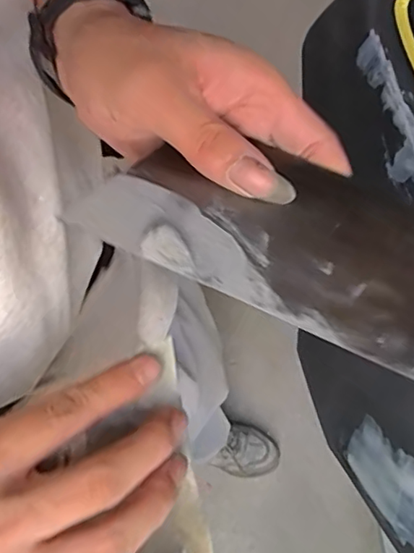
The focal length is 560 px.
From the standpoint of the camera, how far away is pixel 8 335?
0.30 m

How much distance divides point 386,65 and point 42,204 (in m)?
0.25

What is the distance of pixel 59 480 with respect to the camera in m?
0.23

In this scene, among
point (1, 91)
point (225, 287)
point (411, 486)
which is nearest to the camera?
point (225, 287)

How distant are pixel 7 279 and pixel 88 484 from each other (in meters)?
0.11

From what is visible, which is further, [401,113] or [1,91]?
[401,113]

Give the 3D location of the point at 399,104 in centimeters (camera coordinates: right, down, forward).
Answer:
(13.2, -11.8, 36.4)

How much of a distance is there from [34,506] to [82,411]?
40 millimetres

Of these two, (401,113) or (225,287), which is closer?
(225,287)

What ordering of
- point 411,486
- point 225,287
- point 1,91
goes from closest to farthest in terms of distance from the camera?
1. point 225,287
2. point 1,91
3. point 411,486

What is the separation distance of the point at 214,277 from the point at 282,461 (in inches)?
45.62

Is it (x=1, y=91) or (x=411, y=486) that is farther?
(x=411, y=486)

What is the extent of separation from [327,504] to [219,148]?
115.8cm

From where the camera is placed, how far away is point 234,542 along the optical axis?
1.21m

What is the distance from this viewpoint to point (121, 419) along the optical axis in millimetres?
275

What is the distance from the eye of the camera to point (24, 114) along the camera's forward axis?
0.29 meters

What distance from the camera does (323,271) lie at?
0.21 meters

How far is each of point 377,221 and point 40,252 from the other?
172 millimetres

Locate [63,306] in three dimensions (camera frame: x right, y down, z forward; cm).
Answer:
(-7.6, 1.5, 32.2)

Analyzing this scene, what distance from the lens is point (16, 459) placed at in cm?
23.7

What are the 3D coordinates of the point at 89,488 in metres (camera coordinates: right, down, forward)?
(-0.043, 0.079, 0.227)

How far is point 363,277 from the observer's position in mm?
213

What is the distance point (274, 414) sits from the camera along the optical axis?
132.9 cm
